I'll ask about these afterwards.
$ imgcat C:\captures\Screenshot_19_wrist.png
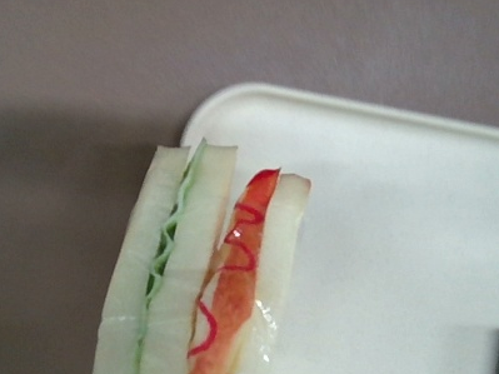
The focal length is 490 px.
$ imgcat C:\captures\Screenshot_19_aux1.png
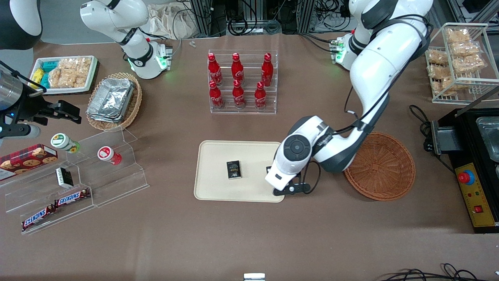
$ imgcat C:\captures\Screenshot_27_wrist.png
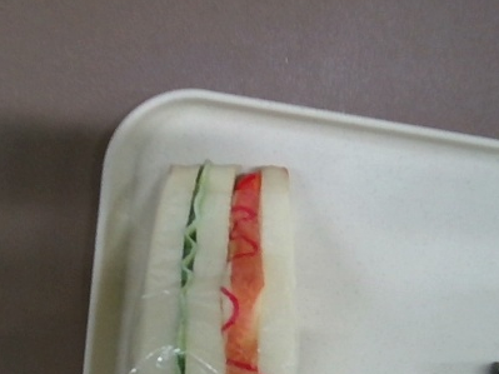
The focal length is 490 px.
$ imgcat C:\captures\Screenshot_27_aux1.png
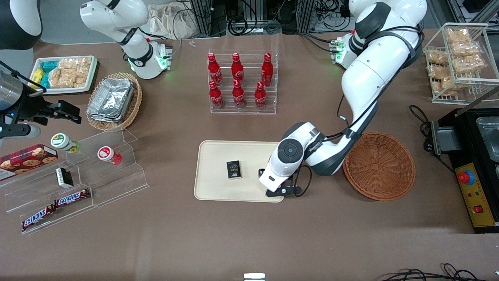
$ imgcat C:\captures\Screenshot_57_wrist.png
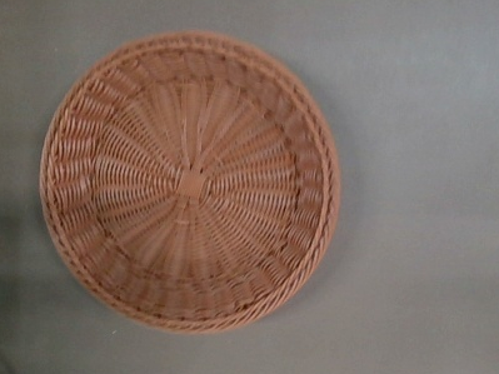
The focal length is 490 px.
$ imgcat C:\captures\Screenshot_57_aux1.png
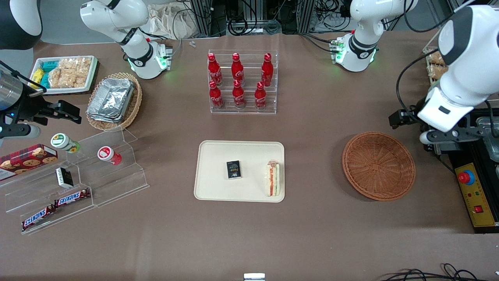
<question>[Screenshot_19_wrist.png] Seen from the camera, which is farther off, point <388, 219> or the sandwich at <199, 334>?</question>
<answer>Point <388, 219>.</answer>
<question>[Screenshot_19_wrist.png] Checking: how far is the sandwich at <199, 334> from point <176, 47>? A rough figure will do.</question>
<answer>152 mm.</answer>
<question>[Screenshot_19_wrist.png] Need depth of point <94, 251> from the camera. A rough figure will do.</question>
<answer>243 mm.</answer>
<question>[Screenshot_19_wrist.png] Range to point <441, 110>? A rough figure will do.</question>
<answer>242 mm.</answer>
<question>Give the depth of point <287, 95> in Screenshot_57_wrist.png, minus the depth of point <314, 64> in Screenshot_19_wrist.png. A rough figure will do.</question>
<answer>221 mm.</answer>
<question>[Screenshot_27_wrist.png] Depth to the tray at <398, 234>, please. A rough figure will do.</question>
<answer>213 mm.</answer>
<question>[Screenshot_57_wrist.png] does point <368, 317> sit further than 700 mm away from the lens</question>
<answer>No.</answer>
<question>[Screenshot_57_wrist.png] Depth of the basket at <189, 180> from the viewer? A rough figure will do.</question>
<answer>509 mm.</answer>
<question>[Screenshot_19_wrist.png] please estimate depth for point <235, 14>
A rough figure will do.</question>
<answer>230 mm.</answer>
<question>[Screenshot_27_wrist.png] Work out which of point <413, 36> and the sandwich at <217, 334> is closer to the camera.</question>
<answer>The sandwich at <217, 334>.</answer>
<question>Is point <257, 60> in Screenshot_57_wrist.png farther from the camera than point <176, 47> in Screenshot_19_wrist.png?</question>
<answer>Yes.</answer>
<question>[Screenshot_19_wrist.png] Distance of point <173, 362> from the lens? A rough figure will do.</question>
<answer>117 mm.</answer>
